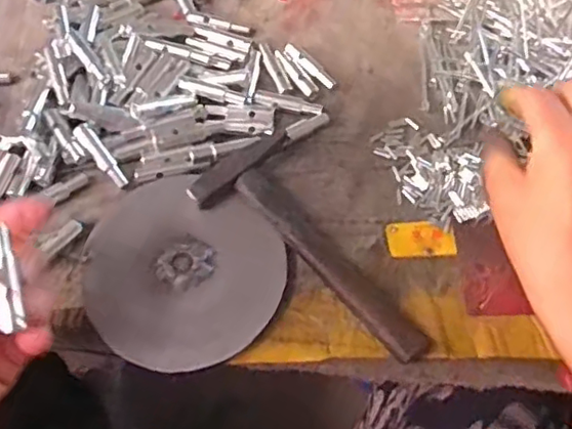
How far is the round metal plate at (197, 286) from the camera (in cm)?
39.0
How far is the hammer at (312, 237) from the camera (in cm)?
39.5
